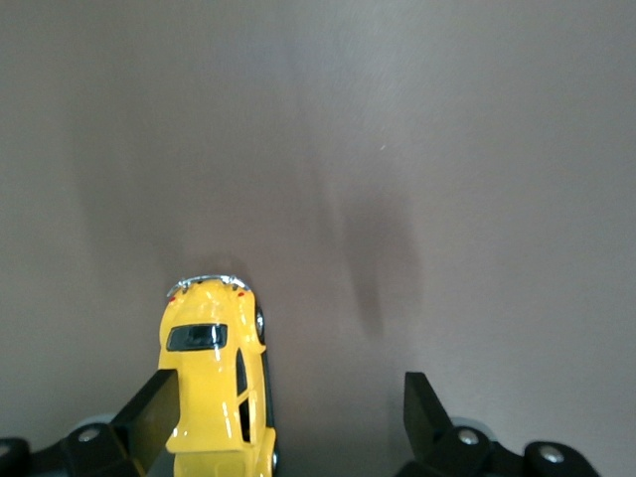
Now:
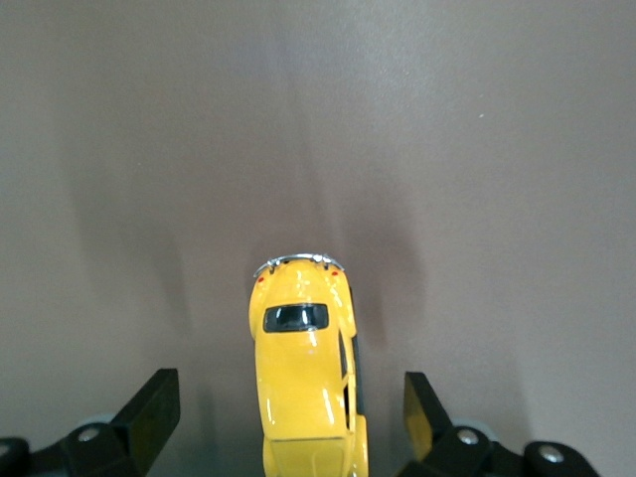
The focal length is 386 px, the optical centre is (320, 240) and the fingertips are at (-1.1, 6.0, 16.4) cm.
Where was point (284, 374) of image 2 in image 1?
[183, 393]
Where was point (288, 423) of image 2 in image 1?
[190, 437]
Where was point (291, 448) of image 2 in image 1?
[195, 460]
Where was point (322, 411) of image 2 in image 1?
[221, 426]
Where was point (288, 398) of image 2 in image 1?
[187, 416]
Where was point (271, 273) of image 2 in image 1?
[184, 293]
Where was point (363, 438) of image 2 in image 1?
[268, 450]
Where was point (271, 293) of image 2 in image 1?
[179, 313]
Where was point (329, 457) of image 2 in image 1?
[231, 469]
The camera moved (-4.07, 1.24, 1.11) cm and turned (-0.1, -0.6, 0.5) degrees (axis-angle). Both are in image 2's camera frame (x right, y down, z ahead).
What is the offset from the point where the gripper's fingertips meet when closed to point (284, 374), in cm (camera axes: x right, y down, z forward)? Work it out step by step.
Same point in image 1: (183, 393)
Lens distortion: small
With the camera's turn undone = (183, 393) rotated by (0.1, 0.6, -0.5) degrees = (189, 393)
Parallax in x = 189 - 284 = -95 px
Pixels from centre = 189 - 320 = -131 px
Depth = (focal length * move right - pixels from centre * move ahead) / parallax = (386 * (-4.07) - (-131) * 1.11) / (-95) = (-1571.02 - (-145.41)) / (-95) = -1425.61 / (-95) = 15.0 cm
Right of the camera = (x - centre x) * depth / focal length = (284 - 320) * 15.0 / 386 = -1.4 cm
Down from the camera = (y - centre y) * depth / focal length = (374 - 240) * 15.0 / 386 = 5.2 cm
From the fingertips = (right, down, depth) - fingertips = (-1.4, 5.2, 15.0) - (-1.1, 6.0, 16.4) = (-0.3, -0.8, -1.4) cm
Is that point where the fingertips would close? yes
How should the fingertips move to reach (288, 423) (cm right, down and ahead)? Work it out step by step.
Same point in image 1: (190, 437)
Lens distortion: small
With the camera's turn undone = (190, 437) rotated by (0.1, 0.6, -0.5) degrees = (196, 437)
Parallax in x = 196 - 288 = -92 px
Pixels from centre = 196 - 320 = -124 px
Depth = (focal length * move right - pixels from centre * move ahead) / parallax = (386 * (-4.07) - (-124) * 1.11) / (-92) = (-1571.02 - (-137.64)) / (-92) = -1433.38 / (-92) = 15.6 cm
Right of the camera = (x - centre x) * depth / focal length = (288 - 320) * 15.6 / 386 = -1.3 cm
Down from the camera = (y - centre y) * depth / focal length = (423 - 240) * 15.6 / 386 = 7.4 cm
From the fingertips = (right, down, depth) - fingertips = (-1.3, 7.4, 15.6) - (-1.1, 6.0, 16.4) = (-0.2, 1.4, -0.8) cm
Is that point where the fingertips would close? maybe
